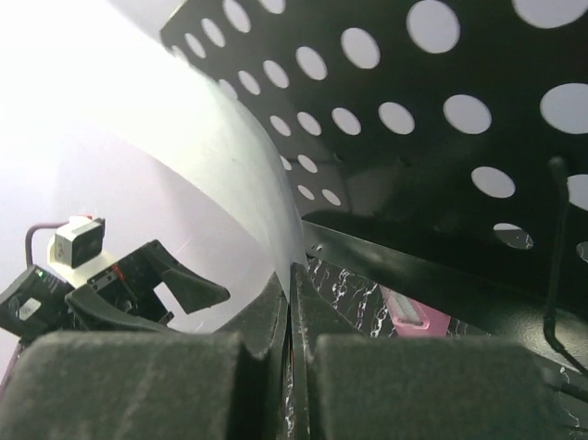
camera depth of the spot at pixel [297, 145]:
0.310 m
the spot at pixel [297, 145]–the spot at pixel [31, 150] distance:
0.731 m
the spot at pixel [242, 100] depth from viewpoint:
0.316 m
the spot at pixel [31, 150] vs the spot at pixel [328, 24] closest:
the spot at pixel [328, 24]
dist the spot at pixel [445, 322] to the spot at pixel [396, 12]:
0.715 m
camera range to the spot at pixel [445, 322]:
0.740 m
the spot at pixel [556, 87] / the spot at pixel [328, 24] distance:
0.105 m
